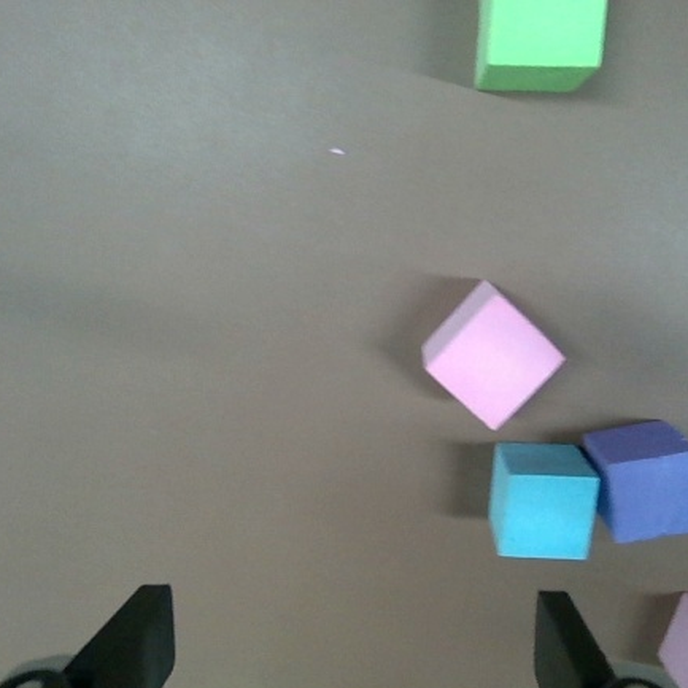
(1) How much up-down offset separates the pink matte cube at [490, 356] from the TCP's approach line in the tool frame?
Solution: up: 2.5 in
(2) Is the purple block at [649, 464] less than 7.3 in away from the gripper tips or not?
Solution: no
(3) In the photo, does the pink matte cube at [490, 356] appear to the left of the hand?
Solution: no
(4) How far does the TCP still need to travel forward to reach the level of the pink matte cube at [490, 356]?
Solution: 8.6 in
